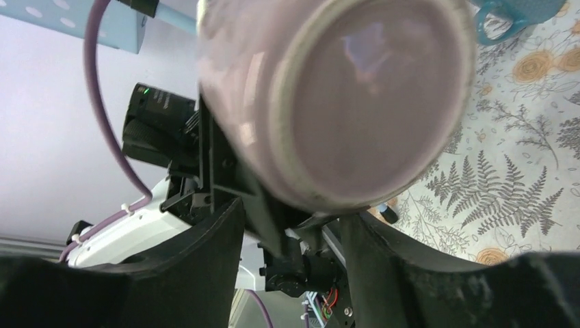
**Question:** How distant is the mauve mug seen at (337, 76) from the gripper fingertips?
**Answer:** approx. 8.1 centimetres

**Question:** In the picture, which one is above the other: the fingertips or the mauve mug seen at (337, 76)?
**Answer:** the mauve mug seen at (337, 76)

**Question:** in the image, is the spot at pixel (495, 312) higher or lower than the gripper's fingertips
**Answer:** lower

